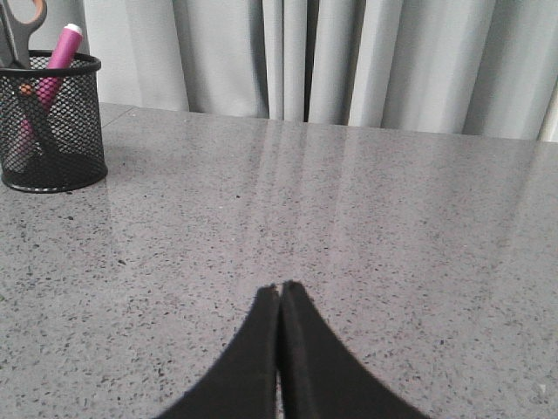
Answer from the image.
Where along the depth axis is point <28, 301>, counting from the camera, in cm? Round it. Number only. 23
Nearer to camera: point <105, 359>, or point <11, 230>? point <105, 359>
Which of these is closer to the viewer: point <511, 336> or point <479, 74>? point <511, 336>
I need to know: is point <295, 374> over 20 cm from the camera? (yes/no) no
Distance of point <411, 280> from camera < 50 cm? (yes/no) yes
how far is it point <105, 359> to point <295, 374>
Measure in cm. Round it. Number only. 16
